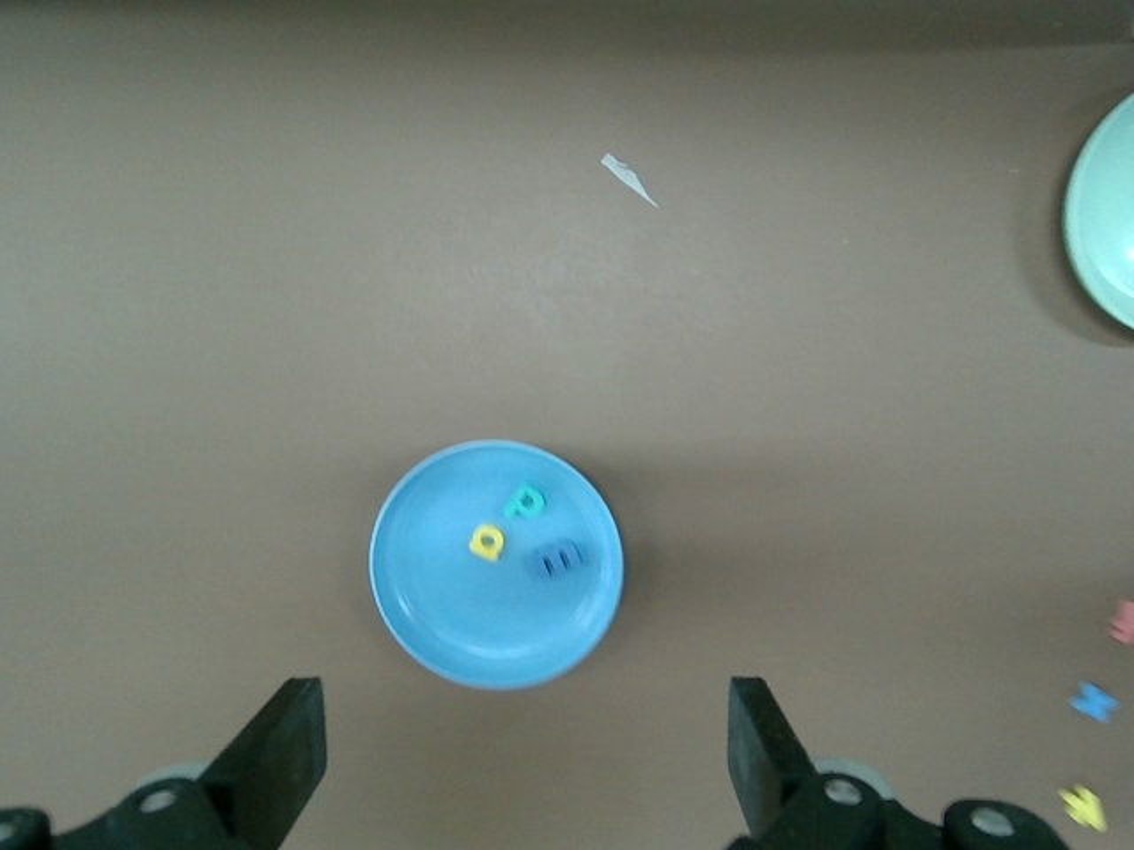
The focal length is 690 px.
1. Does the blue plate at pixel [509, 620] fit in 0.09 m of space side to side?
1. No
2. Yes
1
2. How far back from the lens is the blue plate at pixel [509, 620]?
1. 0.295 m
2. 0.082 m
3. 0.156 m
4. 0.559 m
4
